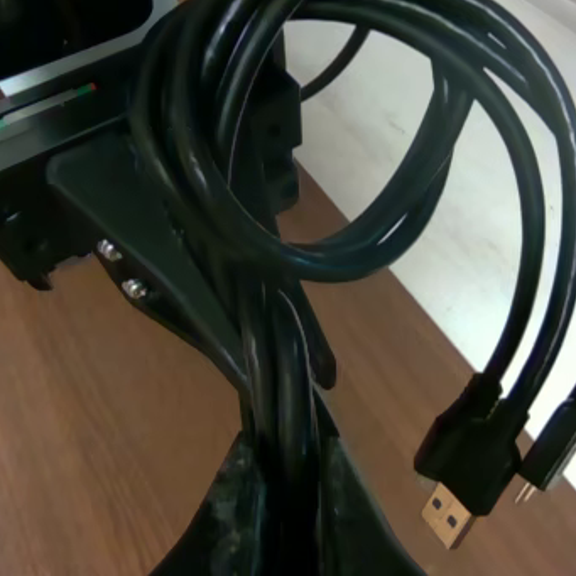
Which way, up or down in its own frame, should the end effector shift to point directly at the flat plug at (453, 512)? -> down
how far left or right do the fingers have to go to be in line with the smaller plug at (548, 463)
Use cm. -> right: 5.9
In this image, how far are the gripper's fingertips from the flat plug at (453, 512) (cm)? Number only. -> 7.3
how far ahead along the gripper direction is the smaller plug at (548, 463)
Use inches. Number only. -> 1.1
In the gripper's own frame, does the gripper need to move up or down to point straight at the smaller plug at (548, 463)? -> down
